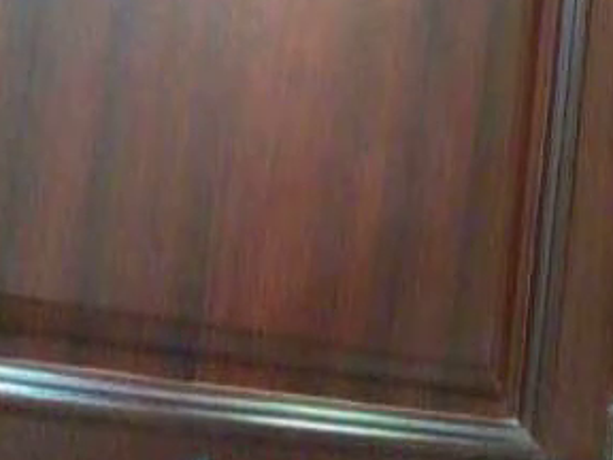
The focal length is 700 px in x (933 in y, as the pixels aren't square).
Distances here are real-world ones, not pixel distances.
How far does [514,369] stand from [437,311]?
61 millimetres

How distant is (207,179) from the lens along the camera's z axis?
0.41 meters

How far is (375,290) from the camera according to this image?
0.43 metres

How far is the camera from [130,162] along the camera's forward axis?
0.40 metres

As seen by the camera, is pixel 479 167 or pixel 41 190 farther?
pixel 479 167

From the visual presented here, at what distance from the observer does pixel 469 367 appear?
0.44 m

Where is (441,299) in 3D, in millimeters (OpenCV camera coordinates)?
(86, 33, 436)

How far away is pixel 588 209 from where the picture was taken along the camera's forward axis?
45.3cm

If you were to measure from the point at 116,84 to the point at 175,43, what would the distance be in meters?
0.04

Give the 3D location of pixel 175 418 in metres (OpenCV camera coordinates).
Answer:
(-0.077, 0.083, 0.407)

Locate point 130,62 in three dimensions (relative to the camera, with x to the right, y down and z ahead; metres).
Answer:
(-0.101, -0.072, 0.404)

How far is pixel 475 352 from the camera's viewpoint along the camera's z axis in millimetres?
440

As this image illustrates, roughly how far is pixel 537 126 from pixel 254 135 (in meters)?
0.19

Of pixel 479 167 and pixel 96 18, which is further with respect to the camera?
pixel 479 167

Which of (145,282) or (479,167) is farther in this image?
(479,167)

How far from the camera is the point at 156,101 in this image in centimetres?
40.7

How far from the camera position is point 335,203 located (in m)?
0.42

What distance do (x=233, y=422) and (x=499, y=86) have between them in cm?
23.2

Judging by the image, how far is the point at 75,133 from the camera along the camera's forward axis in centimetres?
39.9

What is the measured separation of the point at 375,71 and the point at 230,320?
0.14 metres

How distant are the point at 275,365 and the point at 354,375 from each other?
5.0cm
